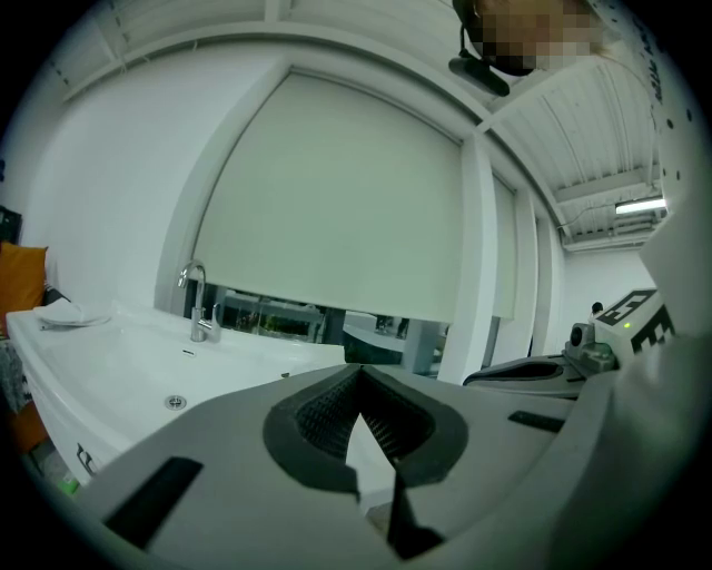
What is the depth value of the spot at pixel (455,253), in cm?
Approximately 106.3 cm.

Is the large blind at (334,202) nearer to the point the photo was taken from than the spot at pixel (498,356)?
yes

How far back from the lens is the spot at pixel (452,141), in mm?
The camera is 1122 mm from the spot at pixel (452,141).

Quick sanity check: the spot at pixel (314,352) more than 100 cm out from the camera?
no

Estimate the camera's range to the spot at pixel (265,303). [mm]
Roughly 1275 mm.

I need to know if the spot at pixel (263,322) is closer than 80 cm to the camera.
no

